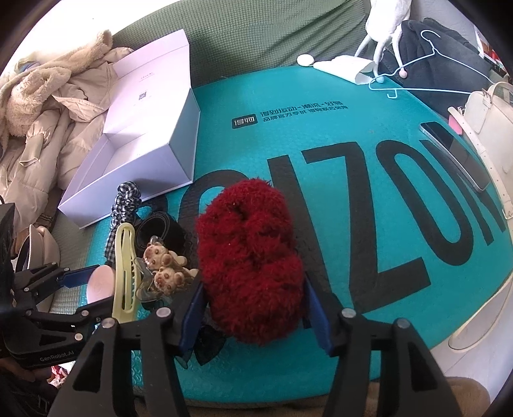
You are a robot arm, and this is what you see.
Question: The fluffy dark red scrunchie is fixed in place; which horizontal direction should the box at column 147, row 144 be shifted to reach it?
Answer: right

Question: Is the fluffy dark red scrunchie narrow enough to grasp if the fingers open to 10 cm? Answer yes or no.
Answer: yes

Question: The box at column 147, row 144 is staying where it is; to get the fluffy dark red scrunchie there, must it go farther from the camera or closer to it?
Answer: farther

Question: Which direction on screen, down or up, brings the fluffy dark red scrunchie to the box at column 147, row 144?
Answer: up

